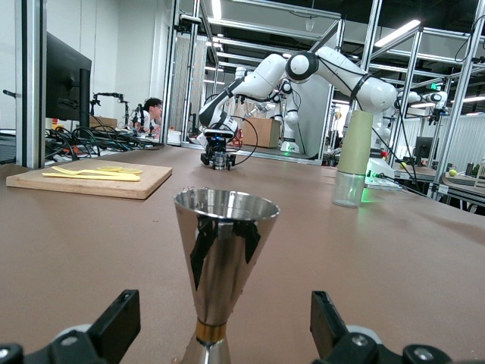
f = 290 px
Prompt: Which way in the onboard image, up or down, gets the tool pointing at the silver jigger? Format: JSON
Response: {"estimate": "up"}

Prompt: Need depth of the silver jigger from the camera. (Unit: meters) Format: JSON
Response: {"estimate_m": 0.110}

